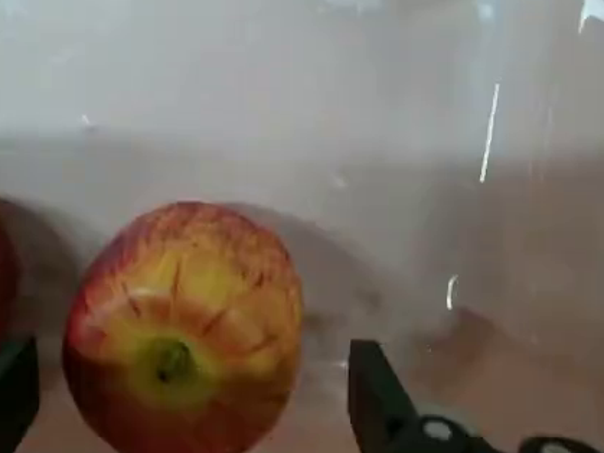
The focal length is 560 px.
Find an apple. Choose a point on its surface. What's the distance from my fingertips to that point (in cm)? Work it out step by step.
Where the fingertips would meet: pixel (196, 349), depth ≈ 15.6 cm
Apple: pixel (183, 336), depth ≈ 13.9 cm
Ahead = object depth − fingertip depth = 13.9 − 15.6 = -1.7 cm
Right of the fingertips ≈ -0.2 cm
Down from the fingertips ≈ -0.9 cm
Total distance = √(ahead² + right² + down²) = √((-1.7)² + (-0.2)² + (-0.9)²) = 1.9 cm
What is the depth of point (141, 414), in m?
0.143
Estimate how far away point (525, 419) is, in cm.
19.7
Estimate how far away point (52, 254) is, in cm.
20.2
